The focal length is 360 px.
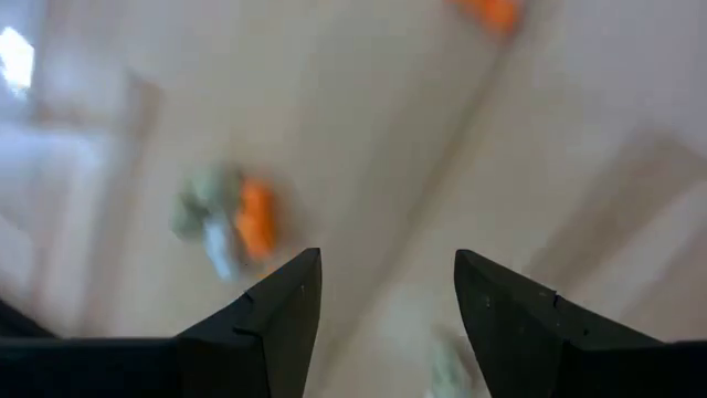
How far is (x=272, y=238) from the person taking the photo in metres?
0.184

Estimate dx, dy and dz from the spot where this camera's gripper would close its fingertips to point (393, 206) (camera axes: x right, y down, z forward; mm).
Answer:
(7, -17, 59)

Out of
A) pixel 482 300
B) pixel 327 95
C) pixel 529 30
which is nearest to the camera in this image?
pixel 482 300

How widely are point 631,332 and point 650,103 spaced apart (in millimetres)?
112

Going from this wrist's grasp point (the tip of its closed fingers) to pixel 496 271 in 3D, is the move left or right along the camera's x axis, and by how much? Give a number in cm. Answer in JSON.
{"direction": "right", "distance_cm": 2.5}

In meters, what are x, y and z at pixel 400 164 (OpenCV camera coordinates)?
(0.020, -0.017, 0.162)

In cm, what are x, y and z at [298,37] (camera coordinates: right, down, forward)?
(-2.6, -7.4, 15.9)

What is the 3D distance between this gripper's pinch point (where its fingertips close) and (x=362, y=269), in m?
0.073

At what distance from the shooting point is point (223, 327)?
0.061 m

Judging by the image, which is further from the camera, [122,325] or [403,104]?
[122,325]

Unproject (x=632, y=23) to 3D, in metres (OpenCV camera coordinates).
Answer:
(0.100, -0.065, 0.128)

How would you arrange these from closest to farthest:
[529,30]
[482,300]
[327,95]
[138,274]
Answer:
[482,300]
[529,30]
[327,95]
[138,274]

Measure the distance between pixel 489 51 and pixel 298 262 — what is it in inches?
4.43

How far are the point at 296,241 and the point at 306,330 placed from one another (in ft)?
0.339

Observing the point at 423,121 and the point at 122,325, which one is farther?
the point at 122,325

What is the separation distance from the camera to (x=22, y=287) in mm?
251

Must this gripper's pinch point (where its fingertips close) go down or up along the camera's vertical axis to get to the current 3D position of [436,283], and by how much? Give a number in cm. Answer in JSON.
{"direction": "down", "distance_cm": 2.0}

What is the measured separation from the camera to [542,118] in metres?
0.143

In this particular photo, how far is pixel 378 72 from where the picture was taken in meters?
0.155

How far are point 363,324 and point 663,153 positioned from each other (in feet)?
0.494

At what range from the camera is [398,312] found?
0.596ft

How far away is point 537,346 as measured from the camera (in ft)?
0.216

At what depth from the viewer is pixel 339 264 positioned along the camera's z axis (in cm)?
18.3

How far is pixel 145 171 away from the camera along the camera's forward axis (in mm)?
199

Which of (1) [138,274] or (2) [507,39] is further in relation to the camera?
(1) [138,274]

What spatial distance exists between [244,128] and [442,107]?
0.313 feet

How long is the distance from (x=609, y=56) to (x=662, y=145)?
40 millimetres
